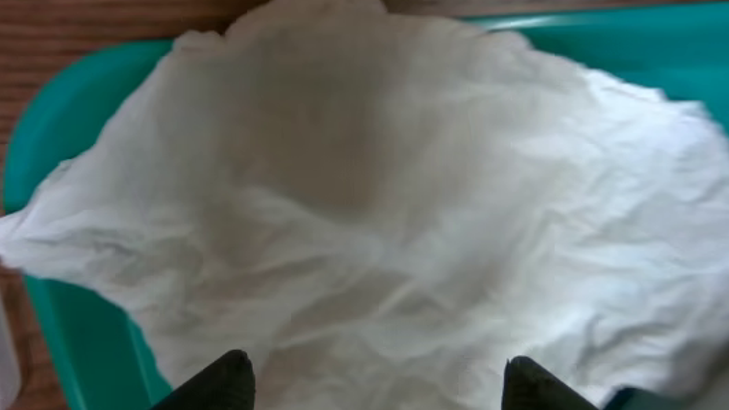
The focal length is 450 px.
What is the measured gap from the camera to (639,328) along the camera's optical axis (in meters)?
0.119

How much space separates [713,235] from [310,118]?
0.109m

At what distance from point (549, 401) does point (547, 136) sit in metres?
0.064

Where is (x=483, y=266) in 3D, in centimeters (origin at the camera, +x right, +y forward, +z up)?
(3.2, 11.7, -1.6)

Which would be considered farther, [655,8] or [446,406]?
[446,406]

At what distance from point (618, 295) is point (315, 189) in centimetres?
8.7

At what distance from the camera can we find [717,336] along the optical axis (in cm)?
11.6

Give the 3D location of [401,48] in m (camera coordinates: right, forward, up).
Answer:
(0.009, 0.105, 0.037)

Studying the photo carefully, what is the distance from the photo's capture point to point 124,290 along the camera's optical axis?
0.380ft

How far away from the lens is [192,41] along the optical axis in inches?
4.21

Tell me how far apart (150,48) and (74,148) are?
34 millimetres

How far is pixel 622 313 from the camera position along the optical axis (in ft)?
0.392

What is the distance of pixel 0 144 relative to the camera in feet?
0.431

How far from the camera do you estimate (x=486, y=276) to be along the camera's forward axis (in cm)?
11.8

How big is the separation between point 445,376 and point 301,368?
4.0cm

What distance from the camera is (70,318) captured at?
13.1 centimetres

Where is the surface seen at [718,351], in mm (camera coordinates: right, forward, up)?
(97, 116, -40)

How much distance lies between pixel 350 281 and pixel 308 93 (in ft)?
0.161

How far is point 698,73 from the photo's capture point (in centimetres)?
11.1
